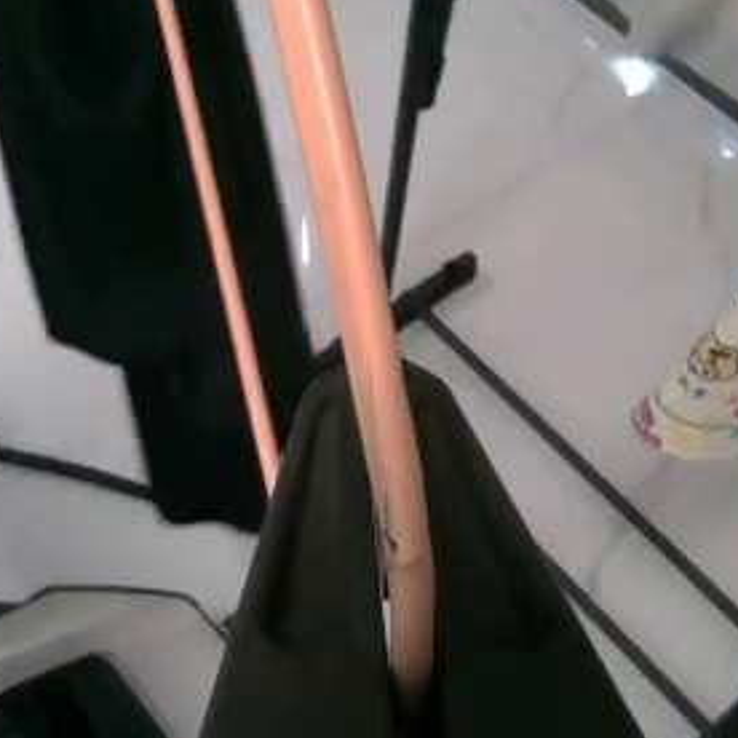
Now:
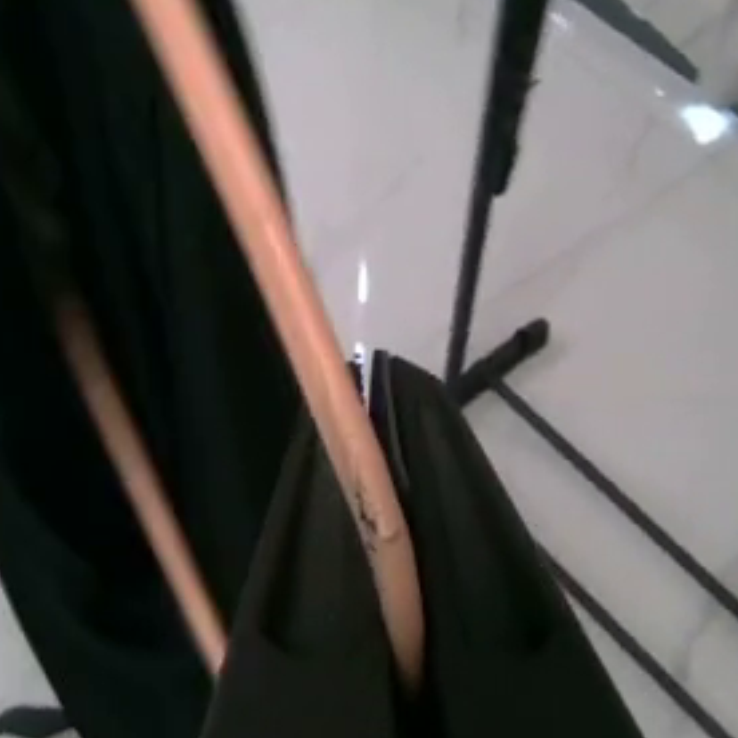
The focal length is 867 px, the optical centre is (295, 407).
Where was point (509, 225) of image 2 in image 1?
[440, 155]
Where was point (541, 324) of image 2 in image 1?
[469, 258]
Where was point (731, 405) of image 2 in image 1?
[647, 339]
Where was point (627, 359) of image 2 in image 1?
[550, 294]
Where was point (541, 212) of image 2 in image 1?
[474, 150]
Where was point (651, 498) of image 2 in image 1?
[568, 424]
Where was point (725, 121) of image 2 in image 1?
[653, 72]
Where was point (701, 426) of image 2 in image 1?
[619, 358]
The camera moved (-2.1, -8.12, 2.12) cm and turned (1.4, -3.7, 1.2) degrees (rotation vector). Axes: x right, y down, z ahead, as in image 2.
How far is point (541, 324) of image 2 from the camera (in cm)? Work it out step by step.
Match in image 1: (469, 258)
Lens distortion: small
Without the rotation = (469, 258) rotated by (-1.4, 3.7, -1.2) degrees = (524, 273)
Disparity in y = 273 - 324 = -51 px
Pixels from centre = 273 - 407 = -134 px
Depth = (focal length * move down - pixels from centre * move ahead) / disparity = (867 * (-8.12) - (-134) * 2.12) / (-51) = (-7040.04 - (-284.08)) / (-51) = -6755.96 / (-51) = 132.5 cm
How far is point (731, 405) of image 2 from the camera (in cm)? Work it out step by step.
Match in image 1: (647, 339)
Lens distortion: small
Without the rotation = (647, 339) rotated by (-1.4, 3.7, -1.2) degrees = (712, 350)
Disparity in y = 350 - 405 = -55 px
Pixels from centre = 350 - 407 = -57 px
Depth = (focal length * move down - pixels from centre * move ahead) / disparity = (867 * (-8.12) - (-57) * 2.12) / (-55) = (-7040.04 - (-120.84)) / (-55) = -6919.2 / (-55) = 125.8 cm
